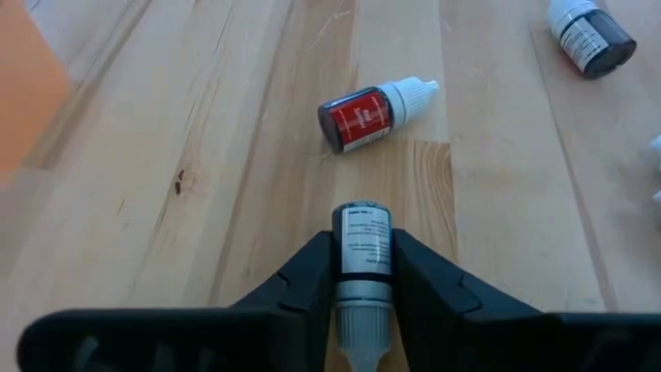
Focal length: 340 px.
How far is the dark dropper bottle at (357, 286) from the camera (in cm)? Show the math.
Actual size ≈ 1.5 cm
Edge pixels: (336, 286), (390, 286)
Size in pixels = 390 − 336 = 54 px
Depth = focal length × actual size / size in pixels = 340 × 1.5 / 54 = 9.4 cm
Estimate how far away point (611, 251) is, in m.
0.11
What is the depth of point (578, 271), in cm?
10.8
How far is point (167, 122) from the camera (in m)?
0.14
